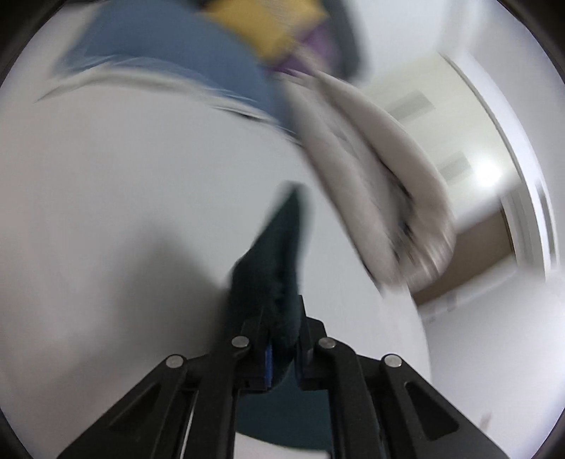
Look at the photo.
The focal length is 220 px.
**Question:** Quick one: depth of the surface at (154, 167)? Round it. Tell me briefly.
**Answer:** The camera is 20 cm from the surface at (154, 167).

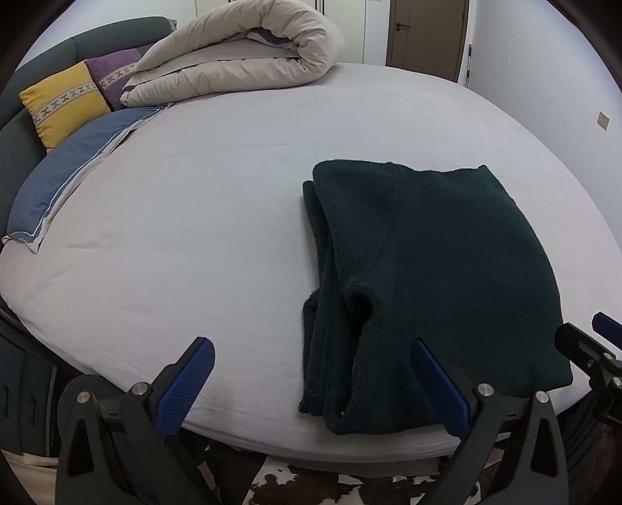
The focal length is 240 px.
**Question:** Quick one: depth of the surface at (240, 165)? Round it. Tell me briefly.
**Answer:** The camera is 30 cm from the surface at (240, 165).

